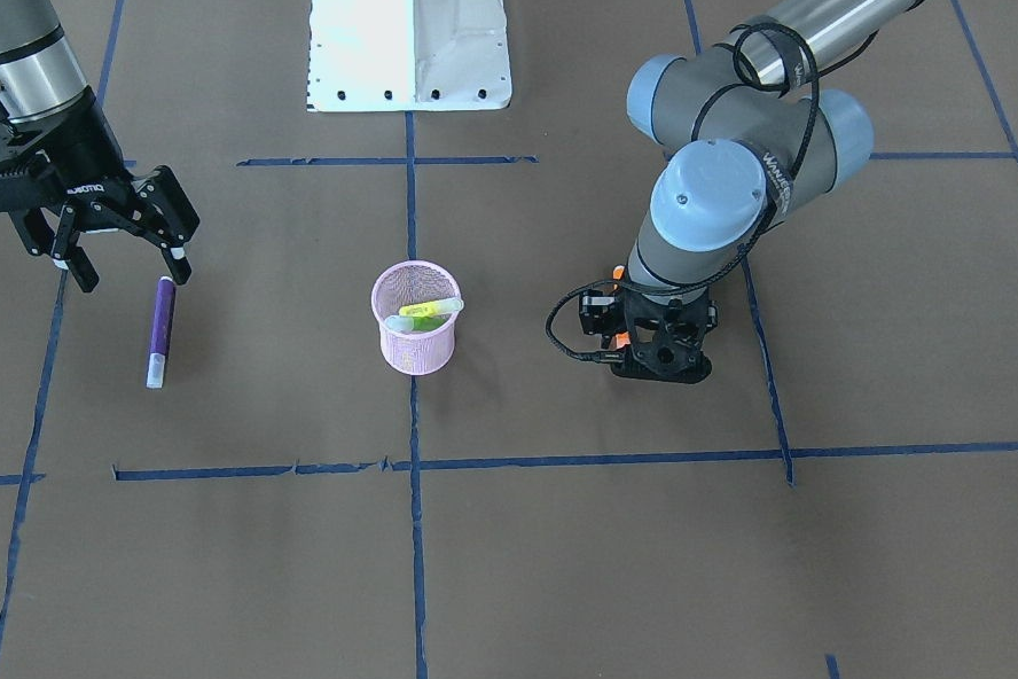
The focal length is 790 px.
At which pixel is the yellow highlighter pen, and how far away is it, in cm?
(425, 310), 83.6 cm
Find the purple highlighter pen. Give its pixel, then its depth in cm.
(163, 317), 88.1 cm
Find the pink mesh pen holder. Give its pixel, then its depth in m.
(401, 285), 0.857 m
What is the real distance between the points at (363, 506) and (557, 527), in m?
0.201
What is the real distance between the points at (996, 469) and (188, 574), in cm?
85.9
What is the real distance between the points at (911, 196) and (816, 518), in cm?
46.5
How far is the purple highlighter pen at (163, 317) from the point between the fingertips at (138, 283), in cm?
17.2
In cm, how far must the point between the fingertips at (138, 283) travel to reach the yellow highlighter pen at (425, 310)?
28.1
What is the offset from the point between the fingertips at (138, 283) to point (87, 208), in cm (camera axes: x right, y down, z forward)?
-1.4, -5.5, -6.5
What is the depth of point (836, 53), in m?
0.743
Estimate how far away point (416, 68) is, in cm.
101.4
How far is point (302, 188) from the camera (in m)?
0.969
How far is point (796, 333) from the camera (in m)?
0.920
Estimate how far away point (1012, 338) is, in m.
0.928
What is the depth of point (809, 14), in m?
0.718
